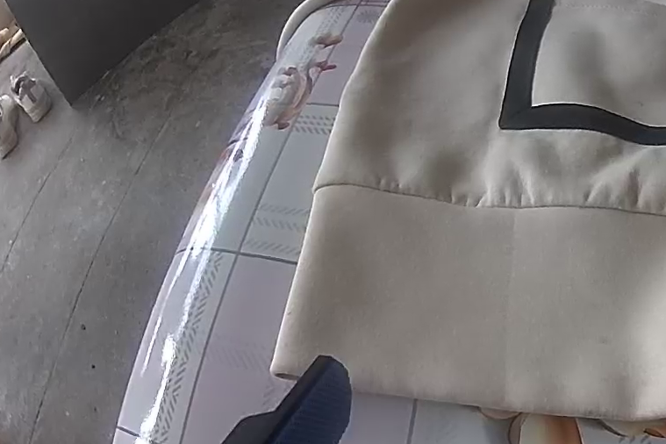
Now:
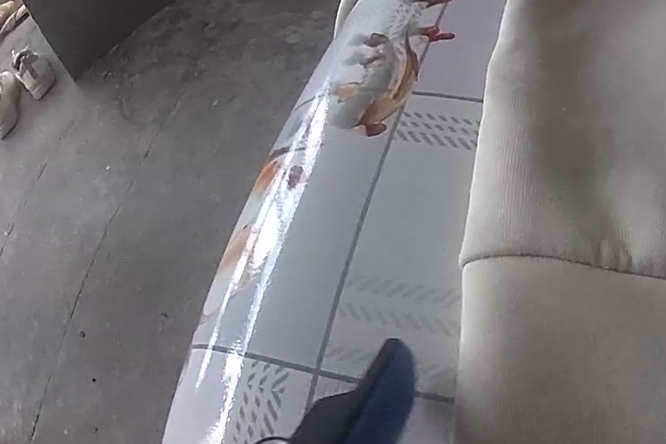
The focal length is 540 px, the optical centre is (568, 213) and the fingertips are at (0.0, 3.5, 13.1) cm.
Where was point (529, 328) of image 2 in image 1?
[335, 221]
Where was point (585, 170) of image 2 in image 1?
[385, 142]
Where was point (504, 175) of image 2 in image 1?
[337, 145]
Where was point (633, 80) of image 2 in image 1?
[437, 86]
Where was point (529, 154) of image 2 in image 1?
[352, 134]
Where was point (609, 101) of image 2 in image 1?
[416, 101]
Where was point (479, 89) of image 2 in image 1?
[340, 99]
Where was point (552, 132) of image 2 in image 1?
[370, 121]
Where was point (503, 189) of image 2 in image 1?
[335, 152]
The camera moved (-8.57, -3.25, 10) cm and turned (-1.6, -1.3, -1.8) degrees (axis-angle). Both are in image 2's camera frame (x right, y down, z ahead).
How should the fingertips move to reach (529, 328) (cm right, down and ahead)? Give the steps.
Same point in image 1: (335, 221)
Lens distortion: too large to triangulate
Estimated depth ≈ 12.0 cm
Right of the camera = (x − centre x) × depth ÷ focal length = (529 − 568) × 12.0 ÷ 540 = -0.9 cm
Down from the camera = (y − centre y) × depth ÷ focal length = (328 − 213) × 12.0 ÷ 540 = 2.6 cm
Offset = (right, down, depth) − fingertips = (-0.9, 2.6, 12.0) − (0.0, 3.5, 13.1) = (-0.9, -0.9, -1.1) cm
Between the fingers? maybe
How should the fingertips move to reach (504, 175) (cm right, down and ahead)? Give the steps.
Same point in image 1: (337, 145)
Lens distortion: too large to triangulate
Estimated depth ≈ 13.8 cm
Right of the camera = (x − centre x) × depth ÷ focal length = (504 − 568) × 13.8 ÷ 540 = -1.6 cm
Down from the camera = (y − centre y) × depth ÷ focal length = (175 − 213) × 13.8 ÷ 540 = -1.0 cm
Offset = (right, down, depth) − fingertips = (-1.6, -1.0, 13.8) − (0.0, 3.5, 13.1) = (-1.6, -4.5, 0.7) cm
Between the fingers? no
